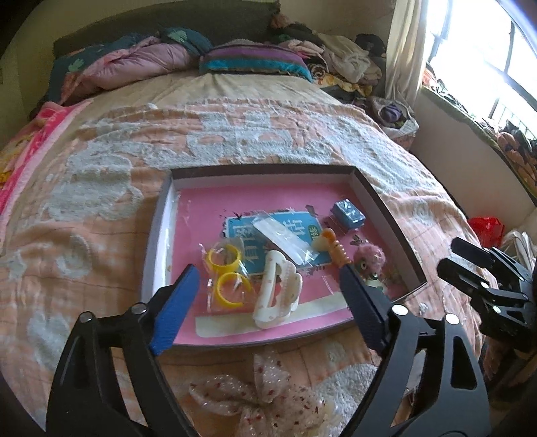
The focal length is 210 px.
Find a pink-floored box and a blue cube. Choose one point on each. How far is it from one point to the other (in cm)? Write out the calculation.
Pink-floored box: at (200, 204), depth ≈ 27.4 cm
Blue cube: at (347, 214), depth ≈ 25.9 cm
Offset across the image ≈ 19.8 cm
Depth offset = 27.4 - 25.9 = 1.5 cm
Total distance = √(offset across the image² + depth offset²) = √(19.8² + 1.5²) = 19.9 cm
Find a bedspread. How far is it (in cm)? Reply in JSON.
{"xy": [94, 272], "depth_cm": 17.6}
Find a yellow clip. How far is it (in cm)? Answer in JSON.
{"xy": [232, 275], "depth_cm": 19.7}
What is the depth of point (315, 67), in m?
1.202
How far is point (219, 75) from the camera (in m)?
0.809
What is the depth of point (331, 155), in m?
0.407
